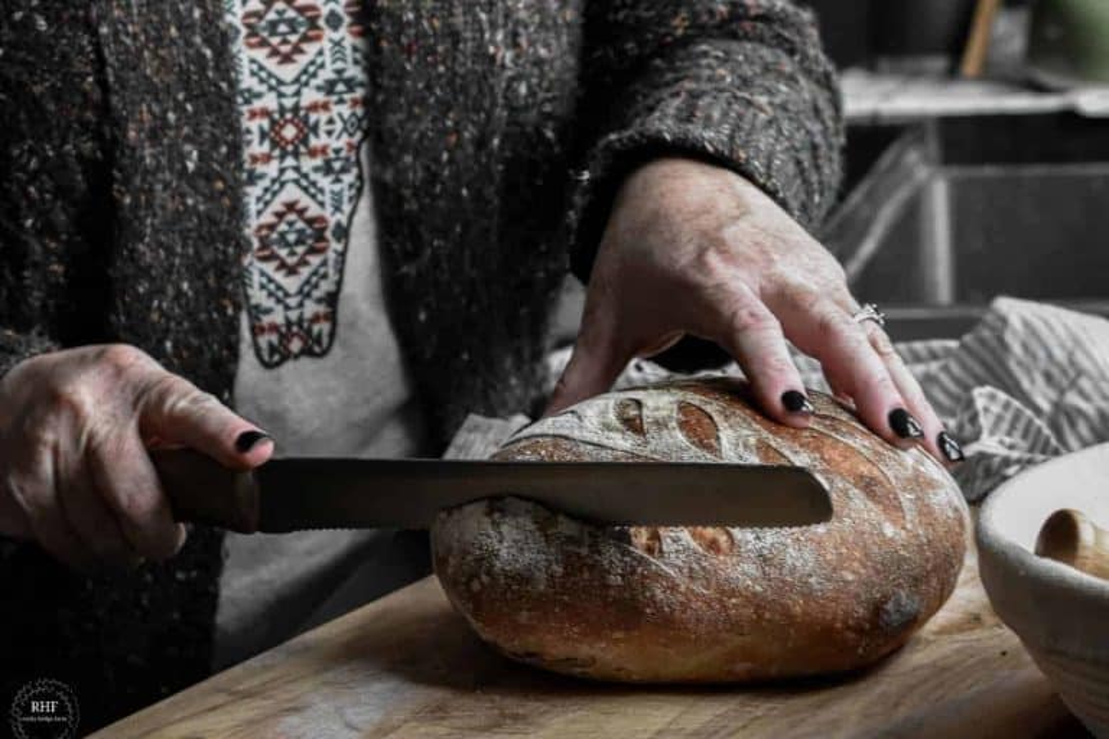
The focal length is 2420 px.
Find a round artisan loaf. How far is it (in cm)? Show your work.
Location: (709, 569)
Edge pixels: (436, 565), (965, 534)
Apparent size = √((965 − 436)² + (565 − 534)²) = 530 px
True size ≈ 21.3 cm
Distance = focal length × true size / apparent size = 2420 × 21.3 / 530 = 97.3 cm
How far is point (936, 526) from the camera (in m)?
1.00
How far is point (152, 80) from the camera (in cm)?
114.8
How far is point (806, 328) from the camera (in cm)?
103.6
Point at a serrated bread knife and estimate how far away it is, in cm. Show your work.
Location: (485, 479)
Edge pixels: (168, 491), (826, 491)
Apparent size = 826 − 168 = 658 px
True size ≈ 26.9 cm
Distance = focal length × true size / apparent size = 2420 × 26.9 / 658 = 98.9 cm
